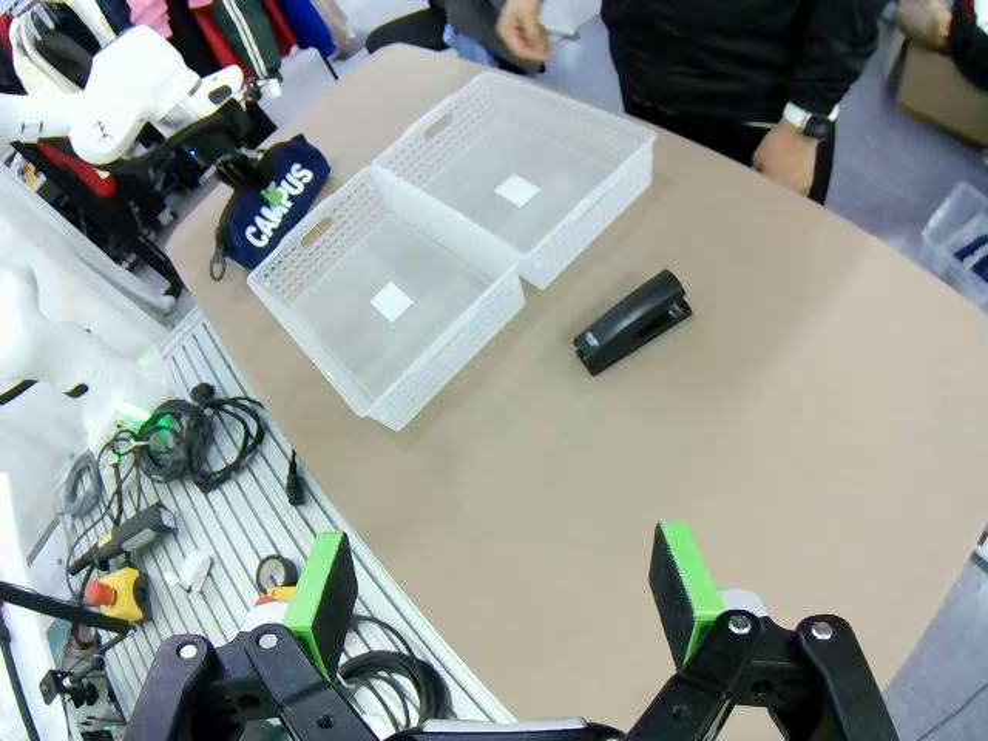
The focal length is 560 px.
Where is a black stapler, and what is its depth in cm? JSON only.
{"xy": [653, 307], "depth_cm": 49.2}
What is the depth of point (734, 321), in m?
0.51
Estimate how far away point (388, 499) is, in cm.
53.9
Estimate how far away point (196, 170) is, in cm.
268.8
